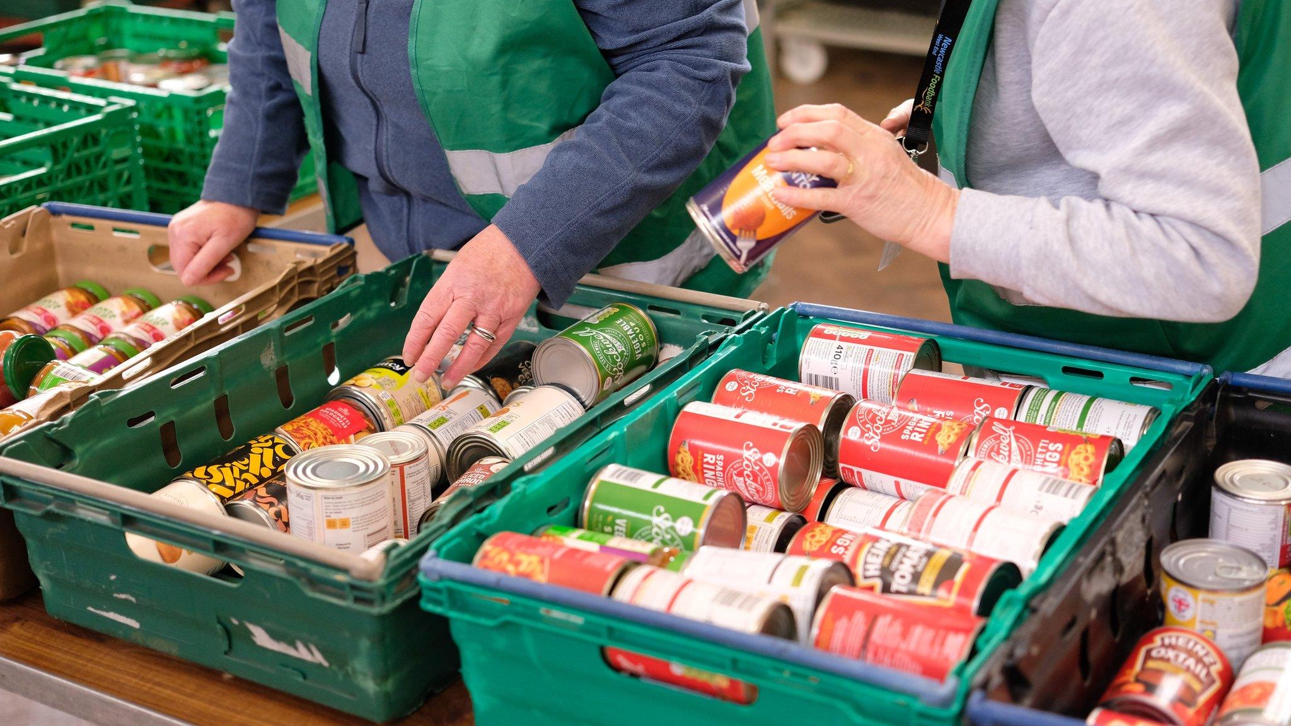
1. wondering how long the metal food can seen at column 911, row 568 is
Round it.
0.12m.
